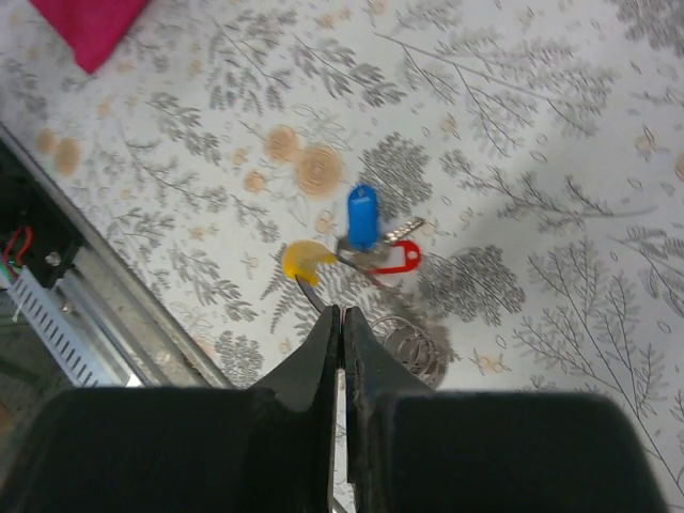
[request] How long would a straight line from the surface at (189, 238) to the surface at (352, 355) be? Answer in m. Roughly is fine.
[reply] Roughly 0.30 m in a straight line.
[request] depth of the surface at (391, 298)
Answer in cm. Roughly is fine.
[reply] It's about 30 cm away.
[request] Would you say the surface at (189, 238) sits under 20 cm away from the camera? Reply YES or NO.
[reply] NO
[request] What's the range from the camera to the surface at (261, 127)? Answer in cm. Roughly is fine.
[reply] The depth is 34 cm.
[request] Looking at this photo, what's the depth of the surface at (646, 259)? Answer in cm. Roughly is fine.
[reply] Approximately 24 cm.
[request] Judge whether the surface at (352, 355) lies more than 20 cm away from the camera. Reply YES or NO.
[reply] NO
